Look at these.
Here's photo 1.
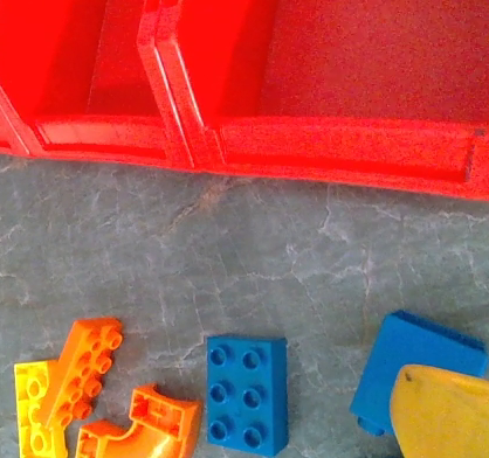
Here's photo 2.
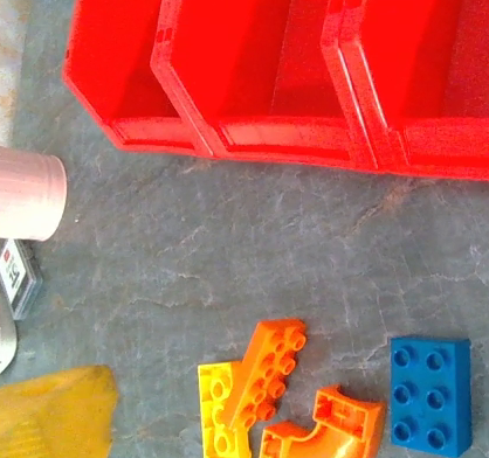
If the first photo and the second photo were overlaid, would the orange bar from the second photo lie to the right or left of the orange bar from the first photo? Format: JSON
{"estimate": "right"}
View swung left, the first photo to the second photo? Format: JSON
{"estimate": "yes"}
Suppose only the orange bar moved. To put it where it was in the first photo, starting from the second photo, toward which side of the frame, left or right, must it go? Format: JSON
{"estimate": "left"}
